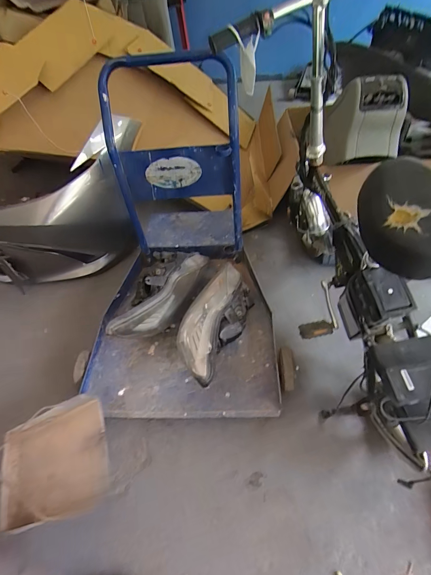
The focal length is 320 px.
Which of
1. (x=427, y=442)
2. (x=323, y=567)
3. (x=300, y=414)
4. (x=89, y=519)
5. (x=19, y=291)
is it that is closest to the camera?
(x=427, y=442)

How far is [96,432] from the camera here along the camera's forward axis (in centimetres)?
94.2

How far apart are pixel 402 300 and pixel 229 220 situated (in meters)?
0.87

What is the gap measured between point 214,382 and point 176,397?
135 millimetres

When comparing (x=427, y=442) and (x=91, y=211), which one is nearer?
(x=427, y=442)

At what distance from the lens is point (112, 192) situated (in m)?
1.36

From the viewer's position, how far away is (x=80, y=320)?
1609mm

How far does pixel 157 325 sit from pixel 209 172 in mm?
579

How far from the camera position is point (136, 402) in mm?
1067

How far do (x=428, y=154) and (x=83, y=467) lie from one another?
195.5cm

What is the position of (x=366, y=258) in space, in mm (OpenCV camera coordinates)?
(396, -77, 828)

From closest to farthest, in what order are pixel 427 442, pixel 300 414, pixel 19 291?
pixel 427 442, pixel 300 414, pixel 19 291

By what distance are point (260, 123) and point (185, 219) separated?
97.7 cm

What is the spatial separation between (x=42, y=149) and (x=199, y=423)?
53.07 inches

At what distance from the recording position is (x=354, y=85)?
1222mm

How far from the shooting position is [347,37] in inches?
87.43

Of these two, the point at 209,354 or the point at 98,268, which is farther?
the point at 98,268

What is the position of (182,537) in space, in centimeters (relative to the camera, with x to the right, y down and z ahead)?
(-9.1, 69.9, 88.1)

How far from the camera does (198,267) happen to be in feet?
4.19

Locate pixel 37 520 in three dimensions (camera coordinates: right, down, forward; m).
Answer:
(-0.446, 0.584, 0.789)

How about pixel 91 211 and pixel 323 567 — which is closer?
pixel 323 567

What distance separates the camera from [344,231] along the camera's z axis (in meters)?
0.98

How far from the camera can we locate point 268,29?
70.1 centimetres
